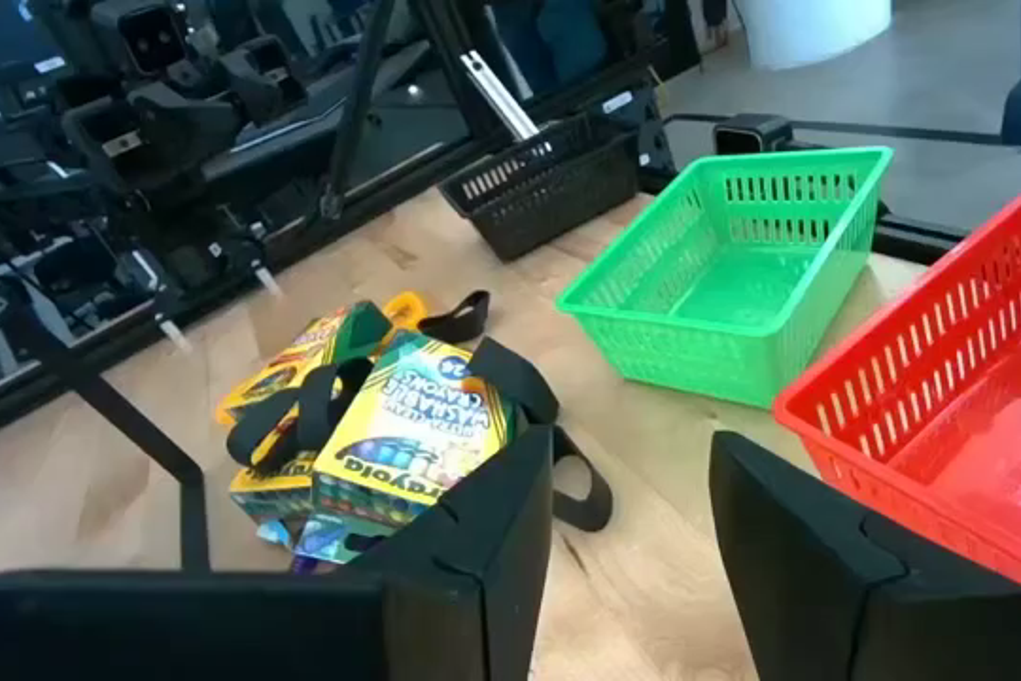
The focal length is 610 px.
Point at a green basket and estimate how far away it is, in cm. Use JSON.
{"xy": [704, 303], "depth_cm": 40.3}
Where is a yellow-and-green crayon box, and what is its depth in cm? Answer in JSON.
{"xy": [432, 419], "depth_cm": 30.2}
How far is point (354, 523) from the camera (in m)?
0.277
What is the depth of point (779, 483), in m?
0.083
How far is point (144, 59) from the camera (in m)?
0.483
